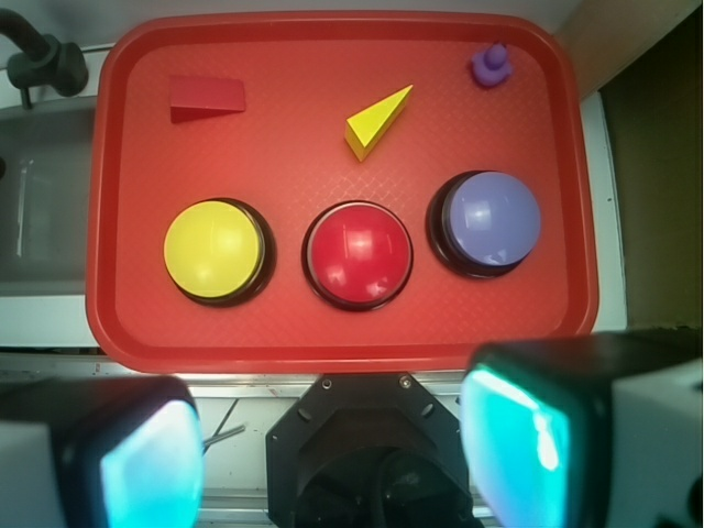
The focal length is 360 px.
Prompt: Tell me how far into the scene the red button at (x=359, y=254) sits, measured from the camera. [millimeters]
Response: Its depth is about 261 millimeters.

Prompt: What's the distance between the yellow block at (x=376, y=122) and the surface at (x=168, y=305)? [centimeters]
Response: They're about 21.7 centimeters apart.

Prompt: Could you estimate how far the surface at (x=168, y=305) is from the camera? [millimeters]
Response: 290 millimeters from the camera.

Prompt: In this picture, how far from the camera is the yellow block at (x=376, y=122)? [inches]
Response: Estimated at 10.7 inches.

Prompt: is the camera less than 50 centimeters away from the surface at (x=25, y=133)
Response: yes

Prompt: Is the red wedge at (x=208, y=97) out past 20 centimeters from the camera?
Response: yes

